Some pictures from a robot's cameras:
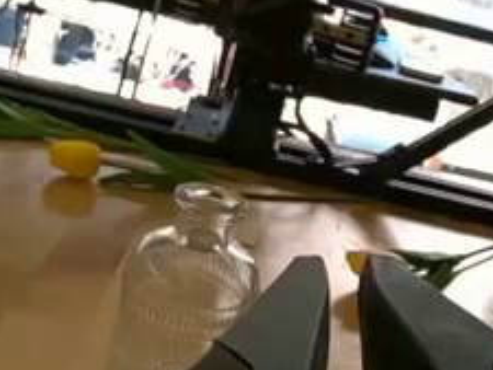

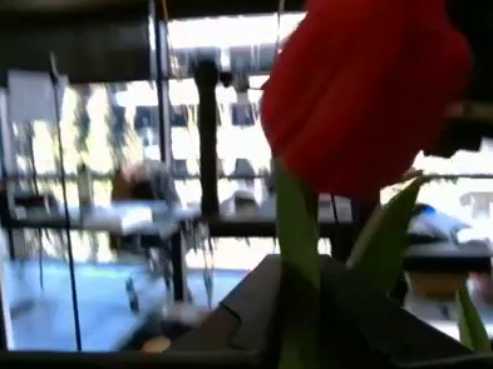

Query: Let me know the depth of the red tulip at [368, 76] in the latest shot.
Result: roughly 8.6 cm
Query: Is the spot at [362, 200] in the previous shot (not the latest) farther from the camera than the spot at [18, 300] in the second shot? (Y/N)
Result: N
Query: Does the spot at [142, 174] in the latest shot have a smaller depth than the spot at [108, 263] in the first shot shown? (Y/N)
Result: N
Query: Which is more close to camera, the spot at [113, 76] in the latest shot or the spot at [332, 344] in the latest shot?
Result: the spot at [332, 344] in the latest shot
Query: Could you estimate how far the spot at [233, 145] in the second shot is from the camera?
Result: roughly 342.2 cm
